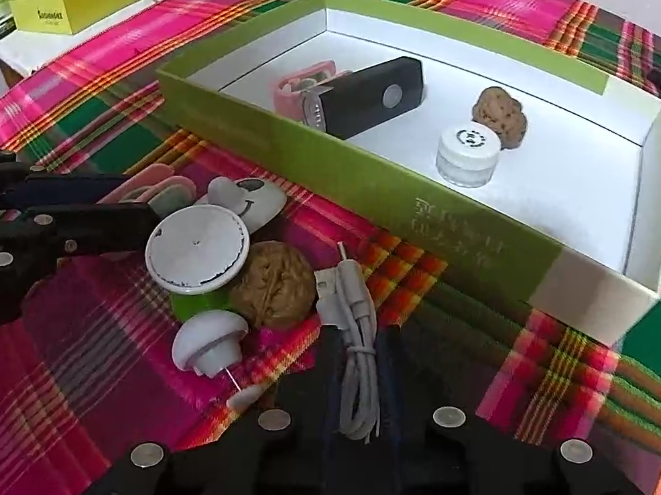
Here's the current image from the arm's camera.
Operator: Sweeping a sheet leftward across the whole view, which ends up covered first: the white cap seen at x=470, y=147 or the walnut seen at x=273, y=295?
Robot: The white cap.
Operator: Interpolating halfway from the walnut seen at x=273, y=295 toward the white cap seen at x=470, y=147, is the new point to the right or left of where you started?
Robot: Right.
